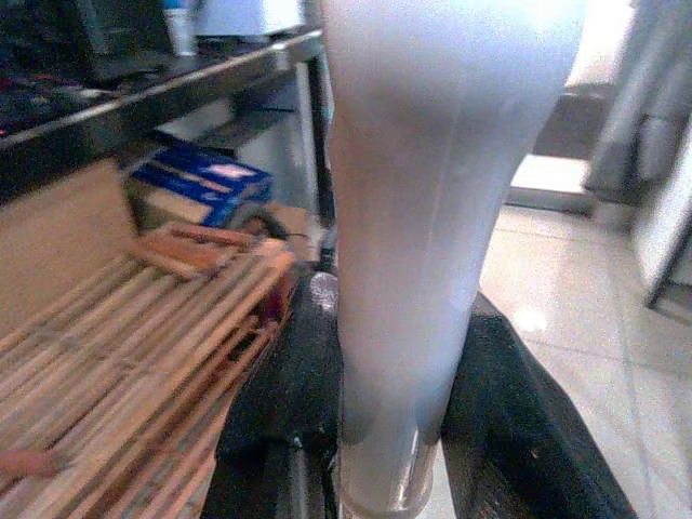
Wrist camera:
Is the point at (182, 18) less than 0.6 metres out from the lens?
no
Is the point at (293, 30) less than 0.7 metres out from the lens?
no
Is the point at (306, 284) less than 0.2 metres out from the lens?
yes
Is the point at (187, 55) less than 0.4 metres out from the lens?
no
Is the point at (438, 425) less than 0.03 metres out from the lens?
no
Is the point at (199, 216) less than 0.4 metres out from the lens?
no
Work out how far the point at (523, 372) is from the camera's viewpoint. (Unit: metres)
0.063
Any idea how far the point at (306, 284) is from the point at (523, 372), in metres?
0.037
